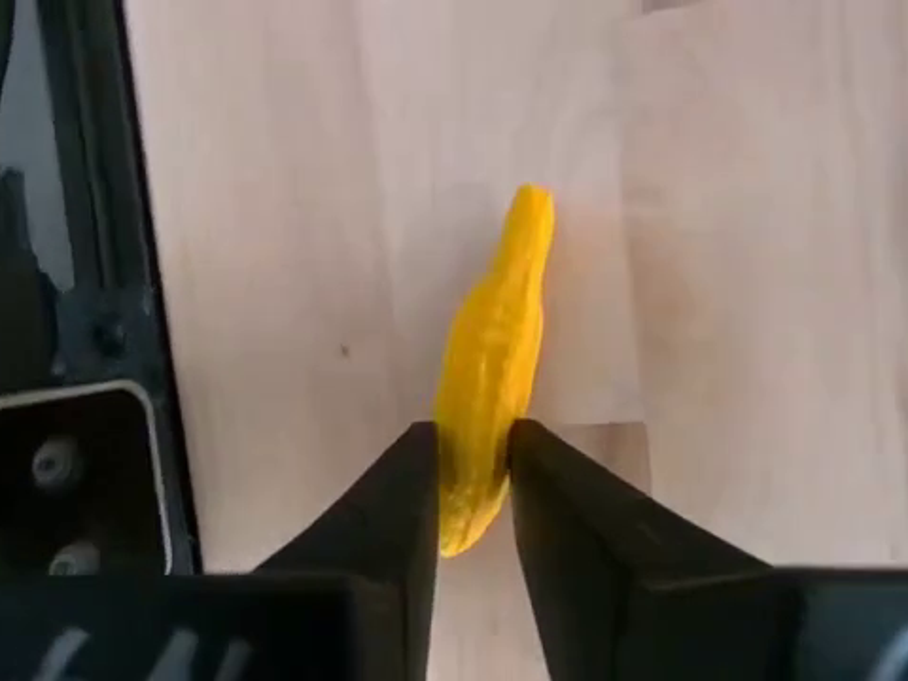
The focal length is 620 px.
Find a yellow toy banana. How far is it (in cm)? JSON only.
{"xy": [492, 350], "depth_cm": 10.2}
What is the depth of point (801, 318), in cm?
10.0
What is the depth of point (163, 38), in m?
0.125
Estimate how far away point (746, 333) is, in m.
0.102
